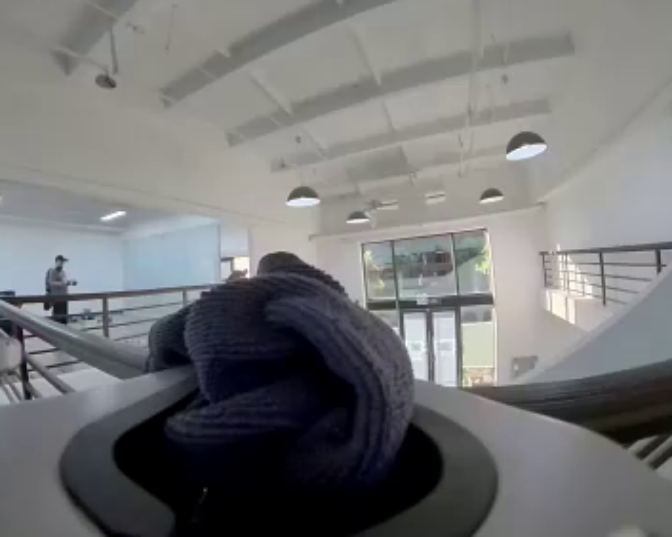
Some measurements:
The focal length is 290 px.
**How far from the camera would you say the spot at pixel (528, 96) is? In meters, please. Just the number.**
3.55

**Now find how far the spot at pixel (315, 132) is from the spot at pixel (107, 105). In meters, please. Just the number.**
3.10

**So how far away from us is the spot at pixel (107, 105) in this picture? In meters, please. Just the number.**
2.30

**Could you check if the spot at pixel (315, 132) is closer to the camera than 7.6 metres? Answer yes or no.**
Yes

